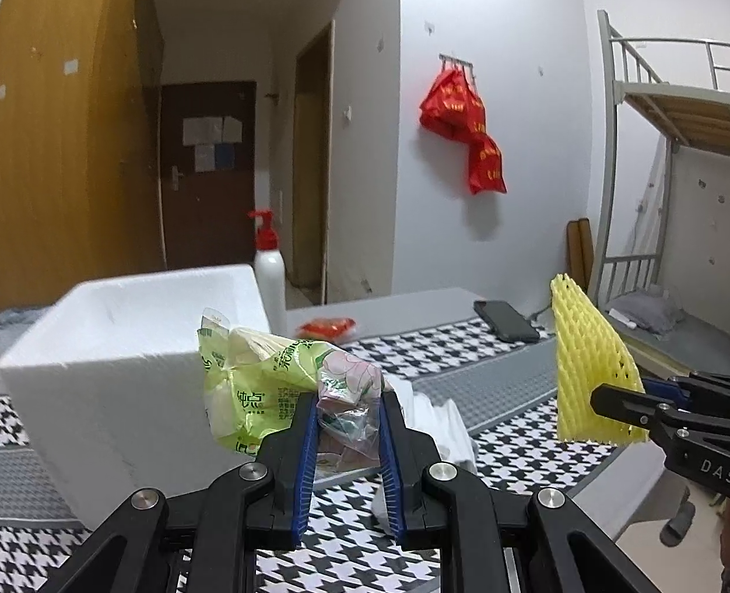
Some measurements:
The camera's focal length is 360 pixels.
Camera-to-red packet near (326, 326) range? Use a full sentence. From where the picture was taken, the red packet near (326, 326) is about 54.0 centimetres away.
Camera-to-white foam box near (128, 371) range? Use a full sentence. From where the picture was taken, the white foam box near (128, 371) is about 15.6 centimetres away.
Camera-to-point (105, 390) range? Use a full sentence. From where the picture was taken, point (105, 390) is about 15.3 centimetres away.
Camera-to-point (448, 54) range? Use a full sentence. From where the picture was taken, point (448, 54) is about 138.5 centimetres away.
